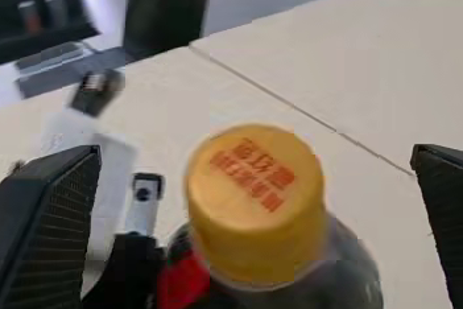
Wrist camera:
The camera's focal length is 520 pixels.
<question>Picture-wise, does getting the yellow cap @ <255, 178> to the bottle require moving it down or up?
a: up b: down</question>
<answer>b</answer>
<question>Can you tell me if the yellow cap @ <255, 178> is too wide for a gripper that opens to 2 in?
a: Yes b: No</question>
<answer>b</answer>
